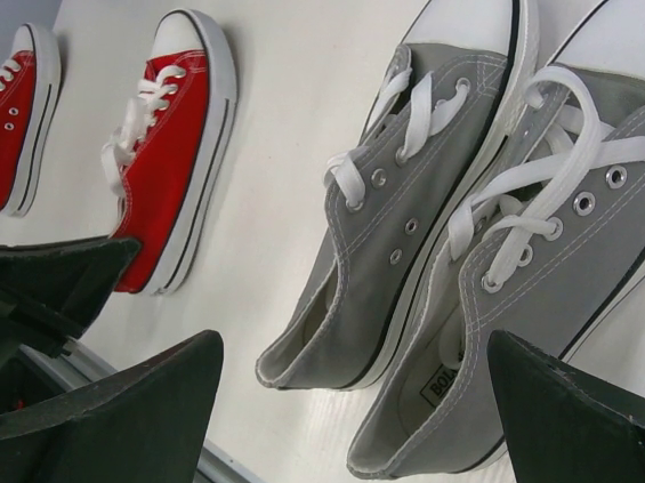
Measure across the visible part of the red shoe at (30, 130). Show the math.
Actual size ≈ 22.6 cm
Opposite edges: (30, 24), (30, 206)
Size in the image = 206 − 24 = 182 px
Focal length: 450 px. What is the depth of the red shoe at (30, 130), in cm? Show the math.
Depth = focal length × actual size ÷ size in the image = 450 × 22.6 ÷ 182 = 55.9 cm
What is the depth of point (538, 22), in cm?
23.1
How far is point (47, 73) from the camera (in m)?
0.556
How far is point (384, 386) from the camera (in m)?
0.194
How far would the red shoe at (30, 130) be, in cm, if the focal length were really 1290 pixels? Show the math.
Depth = focal length × actual size ÷ size in the image = 1290 × 22.6 ÷ 182 = 160.2 cm
